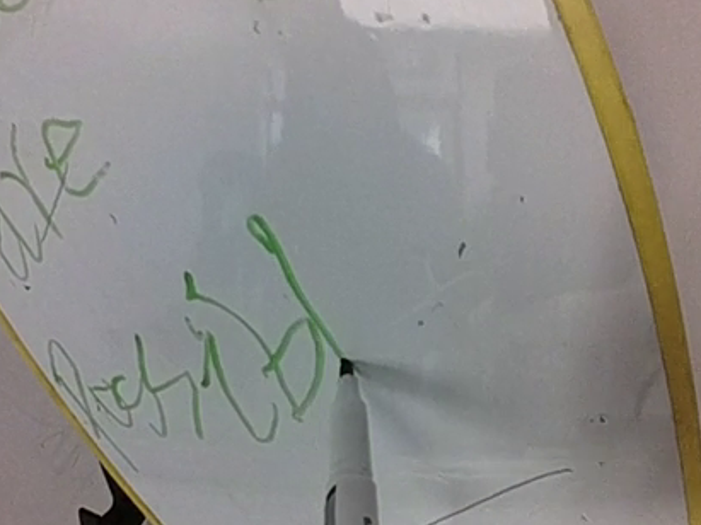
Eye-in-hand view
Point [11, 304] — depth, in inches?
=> 7.2 in.
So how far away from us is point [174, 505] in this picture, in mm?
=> 209 mm.
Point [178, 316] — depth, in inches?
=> 5.9 in.
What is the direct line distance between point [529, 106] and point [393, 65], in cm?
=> 2.4 cm.
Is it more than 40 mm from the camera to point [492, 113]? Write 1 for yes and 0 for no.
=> 1
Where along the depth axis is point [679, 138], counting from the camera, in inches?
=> 11.6 in.
